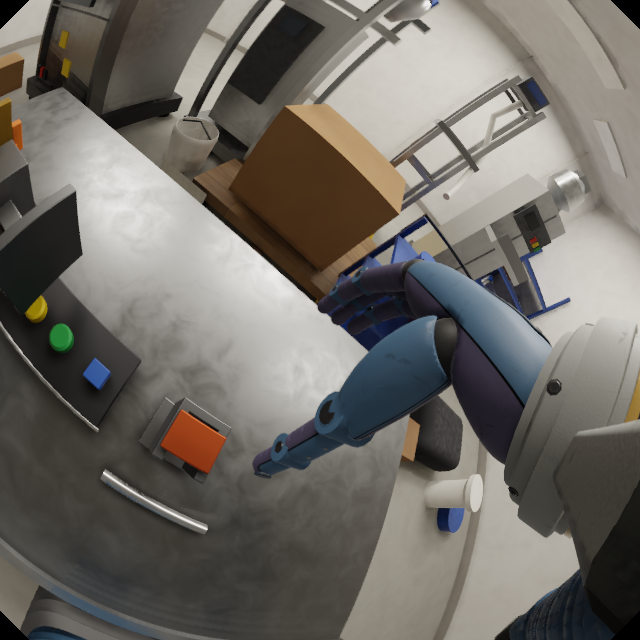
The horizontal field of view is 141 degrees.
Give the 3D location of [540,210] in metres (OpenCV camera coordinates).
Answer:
(2.136, -1.061, 1.723)

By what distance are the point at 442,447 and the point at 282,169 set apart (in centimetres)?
233.6

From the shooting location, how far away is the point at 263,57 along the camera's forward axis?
1140 millimetres

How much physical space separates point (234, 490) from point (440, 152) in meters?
5.756

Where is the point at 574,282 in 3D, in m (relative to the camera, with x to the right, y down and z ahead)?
(4.564, -0.673, 3.044)

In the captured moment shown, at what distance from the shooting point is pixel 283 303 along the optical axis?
58.1cm

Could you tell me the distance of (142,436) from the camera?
0.292 m

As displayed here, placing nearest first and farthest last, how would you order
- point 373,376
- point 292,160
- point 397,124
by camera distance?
point 373,376
point 292,160
point 397,124

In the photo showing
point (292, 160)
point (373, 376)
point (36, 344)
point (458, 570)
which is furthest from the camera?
point (458, 570)

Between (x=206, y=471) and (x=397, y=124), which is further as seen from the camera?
(x=397, y=124)

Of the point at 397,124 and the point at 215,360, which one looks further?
the point at 397,124

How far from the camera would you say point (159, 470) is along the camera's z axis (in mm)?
301

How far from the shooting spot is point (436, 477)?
2.126 m

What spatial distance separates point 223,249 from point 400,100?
5332mm

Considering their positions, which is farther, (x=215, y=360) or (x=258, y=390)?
(x=258, y=390)

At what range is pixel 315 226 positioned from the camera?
1593 millimetres

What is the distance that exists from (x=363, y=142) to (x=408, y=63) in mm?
3894

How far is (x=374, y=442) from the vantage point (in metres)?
0.600

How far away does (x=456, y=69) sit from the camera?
2669 millimetres

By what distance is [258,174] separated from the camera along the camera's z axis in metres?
1.430

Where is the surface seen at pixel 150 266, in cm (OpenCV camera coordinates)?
(-31.5, -10.0, 40.7)

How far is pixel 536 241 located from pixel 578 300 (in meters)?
2.415

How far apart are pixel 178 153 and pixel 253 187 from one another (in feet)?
2.129
